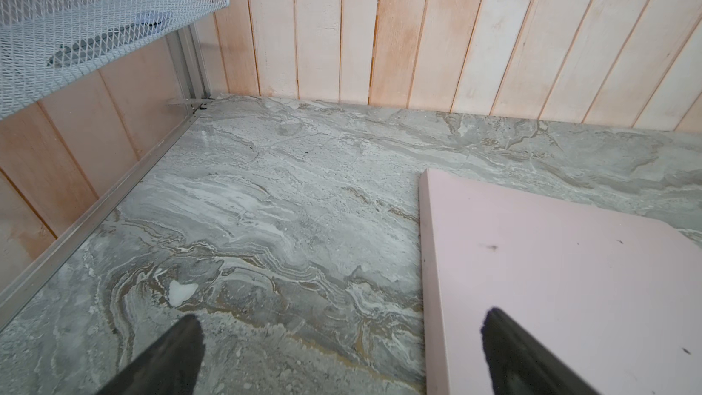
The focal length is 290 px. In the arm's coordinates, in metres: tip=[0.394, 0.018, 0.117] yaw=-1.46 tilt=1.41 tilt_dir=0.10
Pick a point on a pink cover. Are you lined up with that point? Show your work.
Pink cover: at (606, 284)
Where the gripper would land if lowered straight down: below the image
Gap right in the image ≈ 0.215 m
Gap up in the image ≈ 0.081 m
Image right, in the arm's axes = (cos(yaw), sin(yaw)) = (cos(-1.46), sin(-1.46)) = (0.111, -0.994)
Image up, in the arm's axes = (-sin(yaw), cos(yaw)) = (0.994, 0.111)
Move = gap right × image right + gap up × image up = 0.215 × (0.111, -0.994) + 0.081 × (0.994, 0.111) = (0.104, -0.205) m
Target = tip + move = (0.394, 0.018) + (0.104, -0.205) = (0.498, -0.187) m
Distance to move = √(0.104² + (-0.205)²) = 0.230 m
Lined up (within 0.02 m)? 0.230 ≥ 0.02, so no
